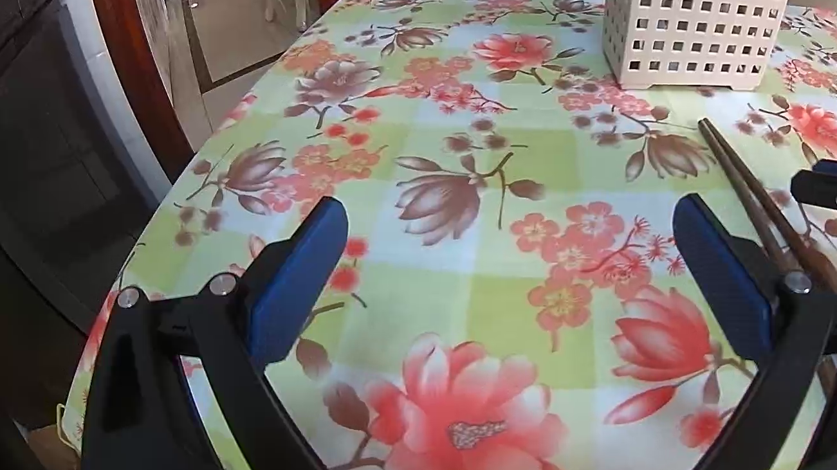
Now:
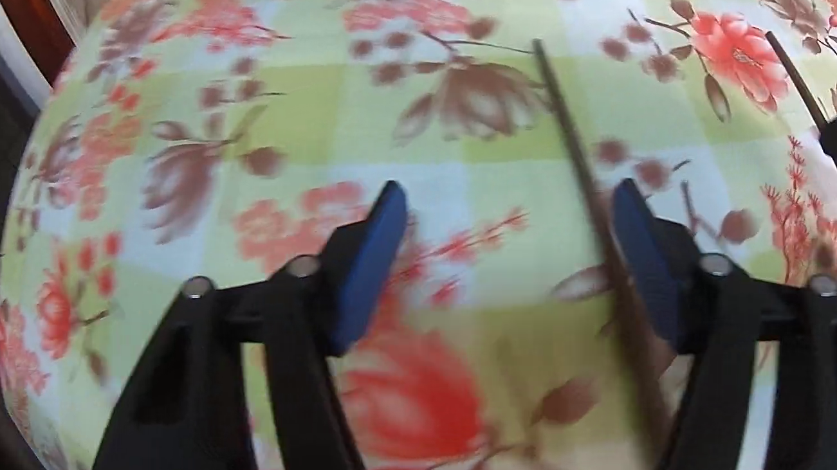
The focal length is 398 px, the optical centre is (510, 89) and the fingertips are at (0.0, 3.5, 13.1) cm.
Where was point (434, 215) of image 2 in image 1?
[659, 219]
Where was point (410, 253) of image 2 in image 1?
[650, 242]
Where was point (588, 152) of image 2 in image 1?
[744, 185]
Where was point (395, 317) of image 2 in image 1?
[648, 281]
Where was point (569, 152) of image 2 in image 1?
[733, 186]
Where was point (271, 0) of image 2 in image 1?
[488, 82]
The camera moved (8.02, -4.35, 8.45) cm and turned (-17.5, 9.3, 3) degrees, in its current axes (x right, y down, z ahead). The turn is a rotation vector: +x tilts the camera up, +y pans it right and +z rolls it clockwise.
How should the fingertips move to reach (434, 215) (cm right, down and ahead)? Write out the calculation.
Same point in image 1: (659, 219)
Lens distortion: too large to triangulate
Depth ≈ 14.2 cm
Right of the camera ≈ -2.9 cm
Down from the camera ≈ 4.7 cm
Offset = (right, down, depth) - fingertips = (-2.9, 4.7, 14.2) - (0.0, 3.5, 13.1) = (-2.9, 1.2, 1.1) cm
Between the fingers? maybe
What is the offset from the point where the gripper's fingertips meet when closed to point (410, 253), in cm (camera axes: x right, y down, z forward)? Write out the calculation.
Same point in image 1: (650, 242)
Lens distortion: too large to triangulate
Depth ≈ 13.2 cm
Right of the camera ≈ -3.6 cm
Down from the camera ≈ 5.9 cm
Offset = (right, down, depth) - fingertips = (-3.6, 5.9, 13.2) - (0.0, 3.5, 13.1) = (-3.6, 2.4, 0.1) cm
Between the fingers? no
